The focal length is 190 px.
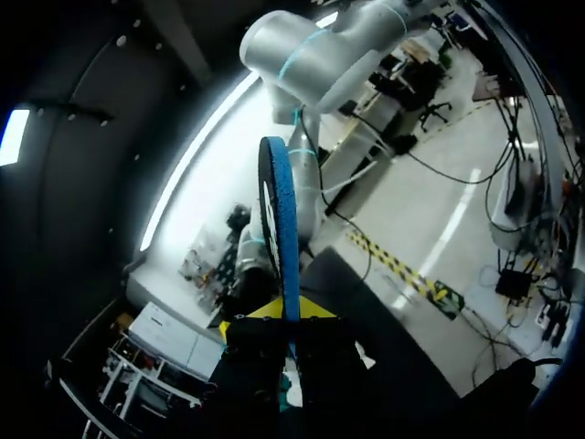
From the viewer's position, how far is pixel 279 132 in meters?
2.82

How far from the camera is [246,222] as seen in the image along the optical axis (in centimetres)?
271.0

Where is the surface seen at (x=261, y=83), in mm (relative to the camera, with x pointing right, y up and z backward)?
(-524, 2369, -2588)

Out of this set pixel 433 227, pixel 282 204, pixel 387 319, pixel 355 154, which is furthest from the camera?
pixel 355 154

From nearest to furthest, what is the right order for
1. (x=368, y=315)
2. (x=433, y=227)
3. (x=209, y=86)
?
(x=368, y=315) < (x=433, y=227) < (x=209, y=86)

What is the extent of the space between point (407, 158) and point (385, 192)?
610 mm

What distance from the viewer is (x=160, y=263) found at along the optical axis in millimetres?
3218

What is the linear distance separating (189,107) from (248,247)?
3.09m

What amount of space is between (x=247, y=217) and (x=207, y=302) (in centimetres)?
197.4

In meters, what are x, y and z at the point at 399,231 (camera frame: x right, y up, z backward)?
(0.993, -0.067, -1.602)

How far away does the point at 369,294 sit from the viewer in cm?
49.2

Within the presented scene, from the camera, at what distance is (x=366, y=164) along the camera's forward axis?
124.92 inches

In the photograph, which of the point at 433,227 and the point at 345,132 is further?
the point at 345,132

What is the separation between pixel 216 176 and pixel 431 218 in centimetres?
297.2

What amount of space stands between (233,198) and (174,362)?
2.88 m

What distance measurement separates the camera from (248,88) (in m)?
2.58

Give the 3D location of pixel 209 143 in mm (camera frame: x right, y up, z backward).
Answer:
(-1371, 1342, -2770)

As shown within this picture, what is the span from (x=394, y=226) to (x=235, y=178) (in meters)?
2.38

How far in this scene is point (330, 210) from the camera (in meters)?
3.30

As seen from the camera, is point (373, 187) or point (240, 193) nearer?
point (373, 187)

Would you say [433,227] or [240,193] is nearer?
[433,227]

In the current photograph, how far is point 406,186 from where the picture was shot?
1.88 m

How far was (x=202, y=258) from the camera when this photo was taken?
10.580 feet
